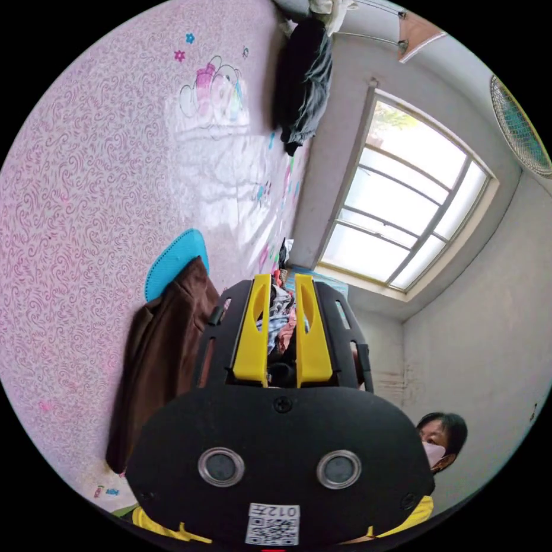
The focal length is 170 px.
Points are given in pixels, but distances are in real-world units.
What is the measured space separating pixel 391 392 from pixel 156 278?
3953mm

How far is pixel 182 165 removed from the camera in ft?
0.59

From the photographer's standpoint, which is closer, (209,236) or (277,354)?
(209,236)

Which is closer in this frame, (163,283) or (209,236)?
(163,283)

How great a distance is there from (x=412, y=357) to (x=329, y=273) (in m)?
2.65

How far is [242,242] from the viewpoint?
0.53 metres

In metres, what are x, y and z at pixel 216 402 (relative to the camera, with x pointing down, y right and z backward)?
(0.044, -0.021, -0.046)

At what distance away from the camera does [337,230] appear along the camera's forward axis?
2.28 metres

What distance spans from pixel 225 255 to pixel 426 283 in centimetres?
342.3

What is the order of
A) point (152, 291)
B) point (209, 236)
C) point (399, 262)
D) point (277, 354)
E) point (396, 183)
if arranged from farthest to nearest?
point (399, 262)
point (396, 183)
point (277, 354)
point (209, 236)
point (152, 291)

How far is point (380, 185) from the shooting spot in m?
1.56

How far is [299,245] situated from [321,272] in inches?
26.88

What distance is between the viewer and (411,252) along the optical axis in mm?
2096

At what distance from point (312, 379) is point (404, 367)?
13.912ft

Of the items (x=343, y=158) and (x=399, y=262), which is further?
(x=399, y=262)

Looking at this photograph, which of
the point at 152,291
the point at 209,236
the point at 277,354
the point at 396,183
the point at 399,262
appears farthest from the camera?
the point at 399,262

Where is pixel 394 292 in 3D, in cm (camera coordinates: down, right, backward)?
(29.9, 228.2, -271.9)

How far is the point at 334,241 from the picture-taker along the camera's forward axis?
245.6 centimetres

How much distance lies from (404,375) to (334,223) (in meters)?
3.47

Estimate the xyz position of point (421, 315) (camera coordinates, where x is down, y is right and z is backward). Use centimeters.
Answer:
(84.2, 317.6, -274.4)

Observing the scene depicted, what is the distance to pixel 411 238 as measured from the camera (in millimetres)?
1927

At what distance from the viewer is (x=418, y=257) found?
216.6 cm

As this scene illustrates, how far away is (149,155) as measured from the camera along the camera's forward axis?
12.3 cm
